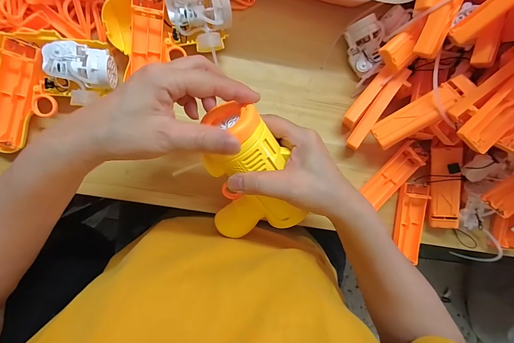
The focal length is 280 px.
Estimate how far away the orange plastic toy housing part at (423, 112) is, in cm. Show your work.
Opposite edges: (377, 140), (473, 82)
True span: about 12.7 cm
Apparent span = sqrt((473 - 377)^2 + (140 - 82)^2) = 112 px
Distance = focal length * true span / apparent span = 280 * 12.7 / 112 = 31.8 cm
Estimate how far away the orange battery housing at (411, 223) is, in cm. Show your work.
Opposite edges: (425, 185), (410, 261)
True span: about 10.5 cm
Apparent span = sqrt((425 - 410)^2 + (261 - 185)^2) = 77 px
Distance = focal length * true span / apparent span = 280 * 10.5 / 77 = 38.2 cm
